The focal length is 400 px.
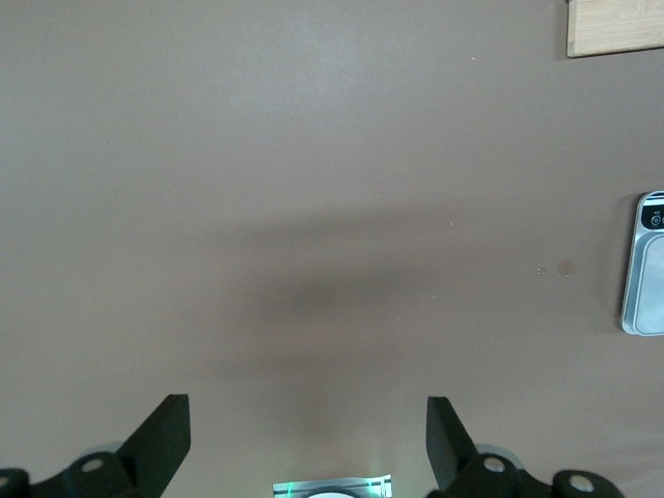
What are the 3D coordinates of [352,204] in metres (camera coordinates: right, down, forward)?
(0.022, -0.063, 0.525)

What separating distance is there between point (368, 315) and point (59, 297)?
43.2 centimetres

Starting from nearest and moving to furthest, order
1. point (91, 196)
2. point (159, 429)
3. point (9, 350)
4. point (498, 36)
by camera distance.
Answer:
1. point (159, 429)
2. point (498, 36)
3. point (91, 196)
4. point (9, 350)

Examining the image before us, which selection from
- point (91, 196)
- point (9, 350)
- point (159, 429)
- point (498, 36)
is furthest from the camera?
point (9, 350)

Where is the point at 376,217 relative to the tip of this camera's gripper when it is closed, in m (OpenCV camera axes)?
(0.064, -0.110, 0.366)

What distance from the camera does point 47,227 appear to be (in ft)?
1.73

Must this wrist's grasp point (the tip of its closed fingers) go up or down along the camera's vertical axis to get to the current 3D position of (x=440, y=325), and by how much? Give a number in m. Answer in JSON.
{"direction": "down", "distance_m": 0.041}

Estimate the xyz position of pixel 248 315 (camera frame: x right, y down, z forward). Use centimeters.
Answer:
(-12.2, 8.8, 56.7)

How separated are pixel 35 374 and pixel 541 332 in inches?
29.32

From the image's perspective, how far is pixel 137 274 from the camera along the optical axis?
54.7 centimetres

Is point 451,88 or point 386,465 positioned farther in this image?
point 386,465

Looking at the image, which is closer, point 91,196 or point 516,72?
point 516,72

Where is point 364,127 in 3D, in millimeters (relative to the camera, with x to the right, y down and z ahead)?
(36, -157, 498)

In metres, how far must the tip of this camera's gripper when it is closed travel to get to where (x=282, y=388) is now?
0.47

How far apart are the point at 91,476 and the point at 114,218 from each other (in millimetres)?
494

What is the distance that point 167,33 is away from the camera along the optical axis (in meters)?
0.46

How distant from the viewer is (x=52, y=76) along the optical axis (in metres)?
0.47

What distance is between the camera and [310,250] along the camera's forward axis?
0.54 metres

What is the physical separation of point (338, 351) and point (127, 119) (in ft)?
1.36

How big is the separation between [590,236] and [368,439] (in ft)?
1.45

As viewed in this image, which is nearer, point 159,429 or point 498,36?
point 159,429

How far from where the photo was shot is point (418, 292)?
56.1cm

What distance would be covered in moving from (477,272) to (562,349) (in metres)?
0.18

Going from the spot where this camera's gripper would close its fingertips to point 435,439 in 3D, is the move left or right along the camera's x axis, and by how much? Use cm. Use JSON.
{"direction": "right", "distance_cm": 4.5}

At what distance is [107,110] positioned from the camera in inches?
19.18

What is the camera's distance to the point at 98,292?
55.4 centimetres

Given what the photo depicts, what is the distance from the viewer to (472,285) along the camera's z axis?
56.0cm
